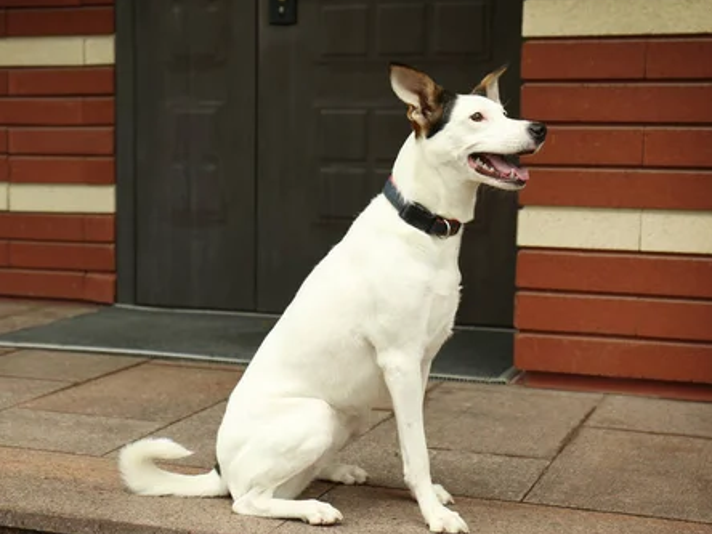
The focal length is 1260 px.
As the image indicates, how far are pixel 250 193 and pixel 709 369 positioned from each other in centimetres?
305

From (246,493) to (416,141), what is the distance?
3.89 feet

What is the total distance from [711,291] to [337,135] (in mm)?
2533

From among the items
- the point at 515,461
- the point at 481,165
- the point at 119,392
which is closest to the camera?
the point at 481,165

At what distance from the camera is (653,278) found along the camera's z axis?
5.81 meters

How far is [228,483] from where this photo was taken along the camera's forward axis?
3.89 metres

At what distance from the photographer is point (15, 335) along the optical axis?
6.93 m

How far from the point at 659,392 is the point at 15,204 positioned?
14.4 ft

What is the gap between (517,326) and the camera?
6051mm

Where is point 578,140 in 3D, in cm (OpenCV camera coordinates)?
(103, -59, 587)

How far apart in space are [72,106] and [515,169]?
486 cm

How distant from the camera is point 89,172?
7.95 meters

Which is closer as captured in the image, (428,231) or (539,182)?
(428,231)

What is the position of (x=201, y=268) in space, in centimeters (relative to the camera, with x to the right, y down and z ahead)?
(-95, 1, 777)

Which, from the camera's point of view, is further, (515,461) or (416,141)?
(515,461)

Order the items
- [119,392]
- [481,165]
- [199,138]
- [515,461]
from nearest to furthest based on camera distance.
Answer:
[481,165], [515,461], [119,392], [199,138]

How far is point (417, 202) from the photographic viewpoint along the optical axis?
151 inches

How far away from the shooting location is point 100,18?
25.6 ft

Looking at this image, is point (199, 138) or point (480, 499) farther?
point (199, 138)

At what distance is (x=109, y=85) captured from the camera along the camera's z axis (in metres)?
7.86

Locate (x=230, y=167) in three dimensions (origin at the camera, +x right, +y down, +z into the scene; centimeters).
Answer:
(-76, -60, 765)

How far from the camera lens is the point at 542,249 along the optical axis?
5.98m

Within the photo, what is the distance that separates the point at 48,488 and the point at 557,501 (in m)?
1.67
